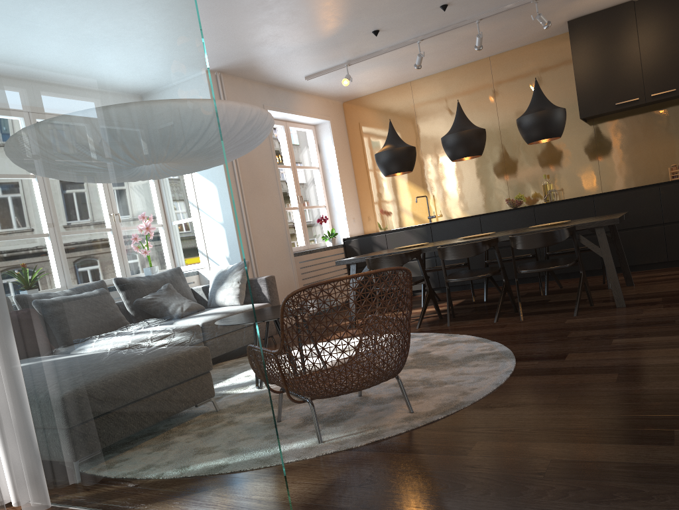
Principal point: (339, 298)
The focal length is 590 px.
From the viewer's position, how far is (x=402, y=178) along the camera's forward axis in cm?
813

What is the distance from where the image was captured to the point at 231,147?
3259 mm

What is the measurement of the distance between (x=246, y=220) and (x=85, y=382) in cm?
426

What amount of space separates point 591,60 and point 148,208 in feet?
19.8

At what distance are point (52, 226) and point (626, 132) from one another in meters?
6.51

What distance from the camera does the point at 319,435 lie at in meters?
2.56

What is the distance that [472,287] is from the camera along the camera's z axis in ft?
20.3

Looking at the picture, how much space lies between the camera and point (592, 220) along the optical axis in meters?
4.80

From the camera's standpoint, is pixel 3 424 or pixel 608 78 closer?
pixel 3 424

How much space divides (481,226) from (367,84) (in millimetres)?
2404

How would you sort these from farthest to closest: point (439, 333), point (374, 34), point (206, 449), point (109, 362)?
point (374, 34), point (439, 333), point (109, 362), point (206, 449)

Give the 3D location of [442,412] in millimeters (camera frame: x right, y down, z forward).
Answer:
(477, 524, 2710)

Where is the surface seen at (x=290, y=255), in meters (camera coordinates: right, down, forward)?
(-0.58, -0.51, 6.89)

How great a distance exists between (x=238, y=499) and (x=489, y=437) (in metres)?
1.02

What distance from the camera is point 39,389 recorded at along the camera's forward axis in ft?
7.62

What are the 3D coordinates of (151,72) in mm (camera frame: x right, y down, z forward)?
(-563, -678, 1757)

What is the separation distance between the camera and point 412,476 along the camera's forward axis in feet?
6.85

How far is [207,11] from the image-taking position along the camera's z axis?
457 centimetres

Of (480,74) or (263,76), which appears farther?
(480,74)

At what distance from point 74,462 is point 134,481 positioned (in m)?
0.34

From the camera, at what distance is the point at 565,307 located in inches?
192

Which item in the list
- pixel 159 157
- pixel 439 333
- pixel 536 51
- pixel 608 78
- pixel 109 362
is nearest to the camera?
pixel 159 157

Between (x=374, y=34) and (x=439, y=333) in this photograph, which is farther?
(x=374, y=34)
